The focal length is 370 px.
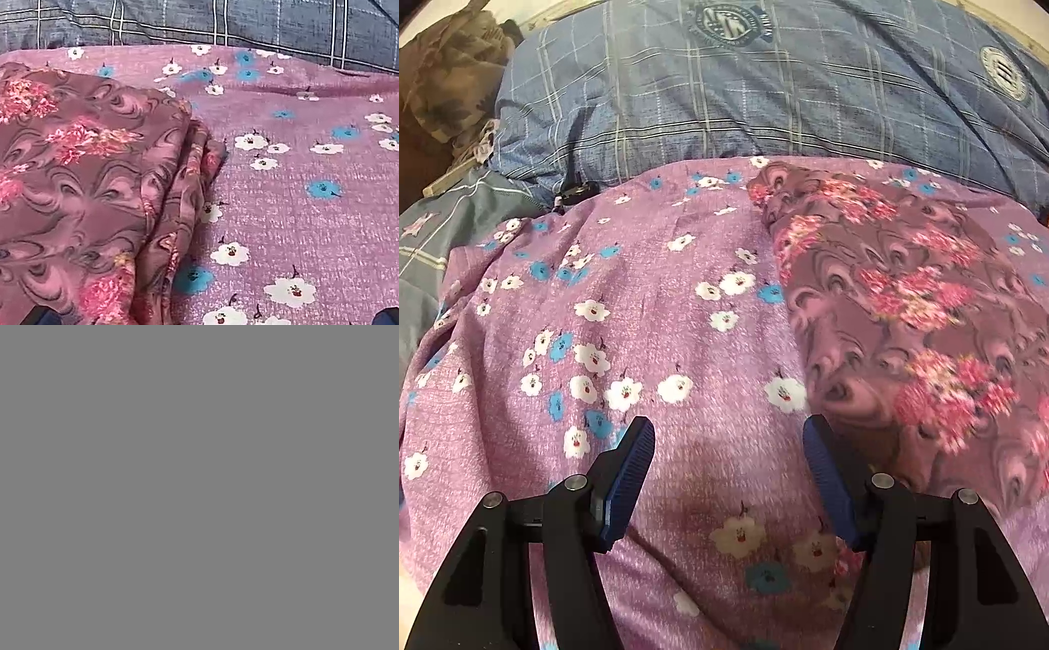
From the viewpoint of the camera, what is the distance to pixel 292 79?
1.356ft

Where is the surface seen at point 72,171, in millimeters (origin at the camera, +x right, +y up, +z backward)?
(-73, -4, -206)

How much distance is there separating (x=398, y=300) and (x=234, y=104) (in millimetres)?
248

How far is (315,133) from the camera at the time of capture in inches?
12.37

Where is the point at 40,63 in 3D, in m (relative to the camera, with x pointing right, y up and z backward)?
(-0.233, 0.149, -0.500)

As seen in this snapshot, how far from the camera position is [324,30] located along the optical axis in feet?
1.392

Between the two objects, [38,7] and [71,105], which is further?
[38,7]

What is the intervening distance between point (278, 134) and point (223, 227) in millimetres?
123

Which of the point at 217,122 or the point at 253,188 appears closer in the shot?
the point at 253,188

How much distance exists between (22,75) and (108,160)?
175mm

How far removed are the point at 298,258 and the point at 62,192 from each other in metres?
0.136

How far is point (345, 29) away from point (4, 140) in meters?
0.392

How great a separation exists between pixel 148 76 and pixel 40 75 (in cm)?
14.7

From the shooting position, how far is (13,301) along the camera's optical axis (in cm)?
14.0

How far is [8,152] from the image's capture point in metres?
0.223

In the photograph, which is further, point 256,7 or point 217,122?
point 256,7

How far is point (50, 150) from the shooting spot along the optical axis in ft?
0.724

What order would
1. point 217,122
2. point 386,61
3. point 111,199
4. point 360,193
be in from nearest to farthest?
point 111,199, point 360,193, point 217,122, point 386,61

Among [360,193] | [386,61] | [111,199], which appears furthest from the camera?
[386,61]

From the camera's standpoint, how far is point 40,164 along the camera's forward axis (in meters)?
0.210

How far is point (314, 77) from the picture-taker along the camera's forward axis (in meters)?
0.413

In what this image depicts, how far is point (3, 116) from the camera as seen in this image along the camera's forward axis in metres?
0.255

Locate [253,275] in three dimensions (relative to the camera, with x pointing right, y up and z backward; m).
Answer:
(0.029, -0.061, -0.192)
